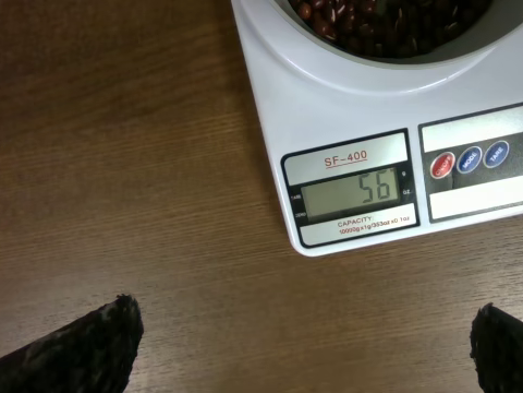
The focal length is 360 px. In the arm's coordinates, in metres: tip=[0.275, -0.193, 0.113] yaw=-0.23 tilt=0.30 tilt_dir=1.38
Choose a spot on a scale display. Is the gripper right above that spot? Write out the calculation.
Scale display: pixel (362, 190)
Spot straight below the gripper: (314, 228)
Gap right in the image ~ 0.026 m
Gap up in the image ~ 0.022 m
Image right, in the arm's axes = (cos(yaw), sin(yaw)) = (cos(-0.23), sin(-0.23)) = (0.974, -0.228)
Image up, in the arm's axes = (-sin(yaw), cos(yaw)) = (0.228, 0.974)
Move = gap right * image right + gap up * image up = 0.026 * (0.974, -0.228) + 0.022 * (0.228, 0.974) = (0.030, 0.015) m
Goal = tip + move = (0.275, -0.193) + (0.030, 0.015) = (0.305, -0.178) m
Length of the move = sqrt(0.030**2 + 0.015**2) = 0.034 m
Lined up (within 0.02 m)? 0.034 >= 0.02, so no
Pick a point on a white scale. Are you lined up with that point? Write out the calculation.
White scale: pixel (413, 146)
Spot straight below the gripper: (314, 228)
Gap right in the image ~ 0.052 m
Gap up in the image ~ 0.046 m
Image right, in the arm's axes = (cos(yaw), sin(yaw)) = (cos(-0.23), sin(-0.23)) = (0.974, -0.228)
Image up, in the arm's axes = (-sin(yaw), cos(yaw)) = (0.228, 0.974)
Move = gap right * image right + gap up * image up = 0.052 * (0.974, -0.228) + 0.046 * (0.228, 0.974) = (0.061, 0.033) m
Goal = tip + move = (0.275, -0.193) + (0.061, 0.033) = (0.336, -0.160) m
Length of the move = sqrt(0.061**2 + 0.033**2) = 0.069 m
Lined up (within 0.02 m)? 0.069 >= 0.02, so no
